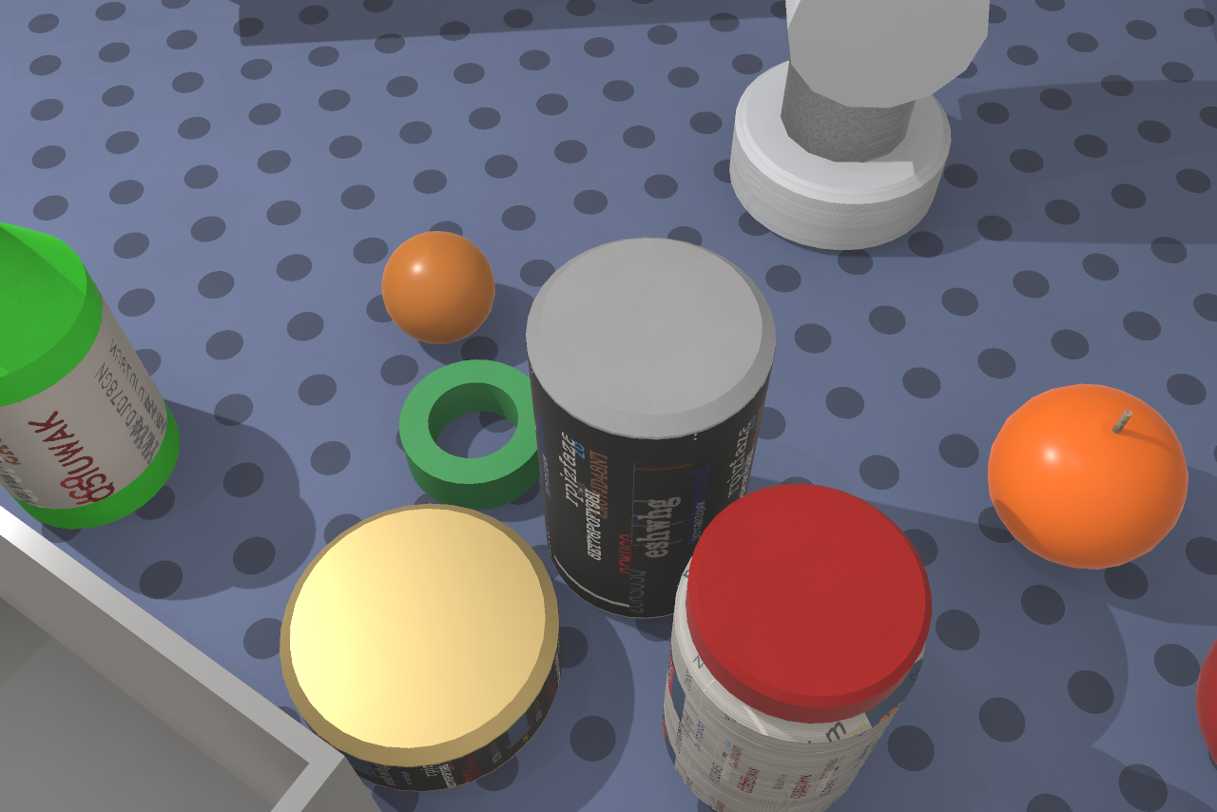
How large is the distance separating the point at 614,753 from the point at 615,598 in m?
0.048

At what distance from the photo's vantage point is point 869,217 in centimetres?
45.1

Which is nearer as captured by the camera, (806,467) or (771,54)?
(806,467)

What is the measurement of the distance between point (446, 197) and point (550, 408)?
22.0 cm

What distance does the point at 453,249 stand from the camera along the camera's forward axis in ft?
1.372

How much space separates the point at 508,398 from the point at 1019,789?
212mm

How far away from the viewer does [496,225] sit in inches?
18.89

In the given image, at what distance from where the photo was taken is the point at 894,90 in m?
0.406

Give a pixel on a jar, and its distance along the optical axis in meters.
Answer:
[791,647], 0.264 meters

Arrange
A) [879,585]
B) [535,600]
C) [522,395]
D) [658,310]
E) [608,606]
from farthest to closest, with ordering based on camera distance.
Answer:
[522,395] > [608,606] > [535,600] > [658,310] > [879,585]

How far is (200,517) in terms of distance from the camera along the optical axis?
15.90 inches

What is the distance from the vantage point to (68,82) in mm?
530

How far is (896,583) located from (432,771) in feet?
0.485

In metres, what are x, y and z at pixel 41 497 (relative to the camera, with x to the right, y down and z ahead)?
(-0.190, 0.031, 0.383)

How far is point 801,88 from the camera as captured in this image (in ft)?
1.432

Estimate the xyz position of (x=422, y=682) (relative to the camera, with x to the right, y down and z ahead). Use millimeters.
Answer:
(-55, 81, 334)

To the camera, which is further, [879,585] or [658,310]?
[658,310]

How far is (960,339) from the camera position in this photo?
44.6 cm

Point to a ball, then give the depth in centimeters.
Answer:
[438, 287], 41.3 centimeters
